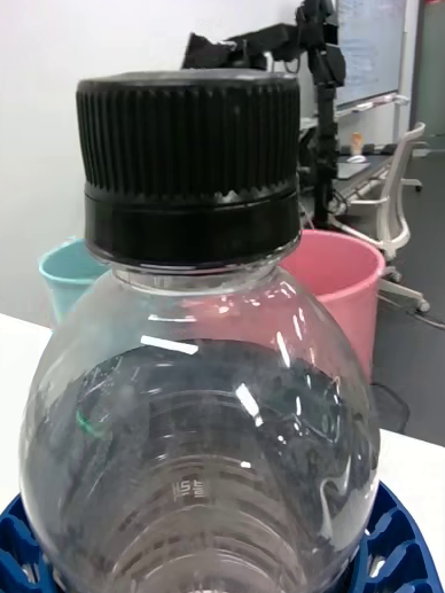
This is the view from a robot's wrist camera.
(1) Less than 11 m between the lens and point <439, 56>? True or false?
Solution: true
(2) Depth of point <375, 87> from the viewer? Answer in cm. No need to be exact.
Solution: 382
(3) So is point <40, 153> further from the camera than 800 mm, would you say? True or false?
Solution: true
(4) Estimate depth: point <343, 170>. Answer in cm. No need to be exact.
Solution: 240
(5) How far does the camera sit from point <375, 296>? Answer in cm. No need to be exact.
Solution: 35
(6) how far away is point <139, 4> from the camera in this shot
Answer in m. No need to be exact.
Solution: 1.92
